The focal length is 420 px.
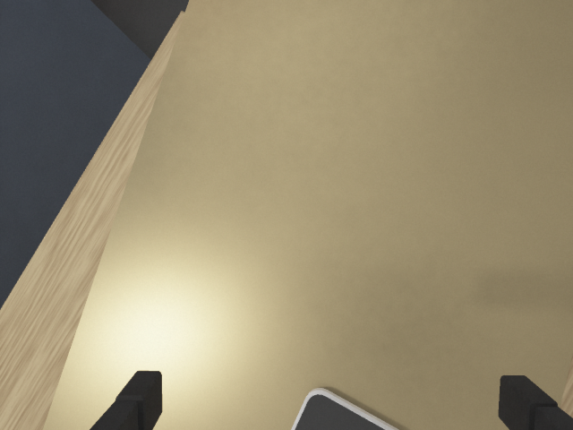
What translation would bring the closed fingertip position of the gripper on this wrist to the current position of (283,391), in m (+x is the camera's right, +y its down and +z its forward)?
(-0.016, 0.052, 0.125)

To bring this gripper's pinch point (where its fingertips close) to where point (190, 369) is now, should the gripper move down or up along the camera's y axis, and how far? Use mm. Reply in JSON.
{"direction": "down", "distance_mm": 44}

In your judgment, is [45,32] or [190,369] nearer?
[190,369]

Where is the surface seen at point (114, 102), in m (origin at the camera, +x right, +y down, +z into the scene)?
(-0.248, -0.162, 0.601)

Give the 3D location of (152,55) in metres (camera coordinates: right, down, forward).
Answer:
(-0.378, -0.451, 1.176)

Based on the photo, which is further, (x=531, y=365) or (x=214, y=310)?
(x=214, y=310)

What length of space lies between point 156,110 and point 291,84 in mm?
102

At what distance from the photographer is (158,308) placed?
0.284m

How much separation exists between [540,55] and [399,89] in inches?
3.38

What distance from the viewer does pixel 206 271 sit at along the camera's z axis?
28.1cm

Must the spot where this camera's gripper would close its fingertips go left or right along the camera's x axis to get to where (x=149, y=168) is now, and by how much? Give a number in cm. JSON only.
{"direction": "left", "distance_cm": 11.3}

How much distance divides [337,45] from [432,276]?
166 mm

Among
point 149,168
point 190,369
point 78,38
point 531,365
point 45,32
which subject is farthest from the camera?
point 78,38

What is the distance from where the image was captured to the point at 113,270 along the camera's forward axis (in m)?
0.295

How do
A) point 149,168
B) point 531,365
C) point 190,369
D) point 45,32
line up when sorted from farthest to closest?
point 45,32 → point 149,168 → point 190,369 → point 531,365

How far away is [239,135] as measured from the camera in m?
0.291

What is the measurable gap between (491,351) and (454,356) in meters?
0.020

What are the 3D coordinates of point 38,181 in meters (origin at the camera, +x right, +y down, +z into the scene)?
(-0.330, -0.045, 0.554)

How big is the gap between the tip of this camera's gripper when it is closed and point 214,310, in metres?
0.155

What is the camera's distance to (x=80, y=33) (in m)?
0.498

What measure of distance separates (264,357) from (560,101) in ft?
0.788

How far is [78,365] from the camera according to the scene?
290 mm

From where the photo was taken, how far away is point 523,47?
0.261 m

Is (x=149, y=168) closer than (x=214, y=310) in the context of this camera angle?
No

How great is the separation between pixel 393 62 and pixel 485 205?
0.110 metres

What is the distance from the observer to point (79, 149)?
58.8cm

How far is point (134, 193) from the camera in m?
0.300
